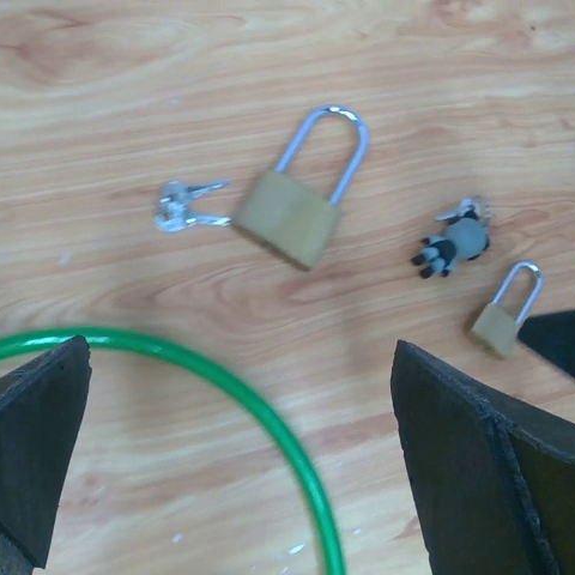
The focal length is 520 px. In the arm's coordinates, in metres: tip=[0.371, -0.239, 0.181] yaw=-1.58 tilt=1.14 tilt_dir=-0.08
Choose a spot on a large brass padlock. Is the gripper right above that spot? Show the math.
Large brass padlock: pixel (288, 217)
Going straight down, the gripper lands at: (198, 387)
Gap right in the image: about 0.050 m
Gap up in the image: about 0.103 m
Image right, in the arm's axes = (cos(yaw), sin(yaw)) = (cos(-1.58), sin(-1.58)) = (-0.009, -1.000)
Image up, in the arm's axes = (-sin(yaw), cos(yaw)) = (1.000, -0.009)
Move = gap right * image right + gap up * image up = 0.050 * (-0.009, -1.000) + 0.103 * (1.000, -0.009) = (0.103, -0.051) m
New position = tip + move = (0.371, -0.239) + (0.103, -0.051) = (0.474, -0.290) m
Distance to move = sqrt(0.103^2 + (-0.051)^2) = 0.115 m
Lined up (within 0.02 m)? 0.115 >= 0.02, so no
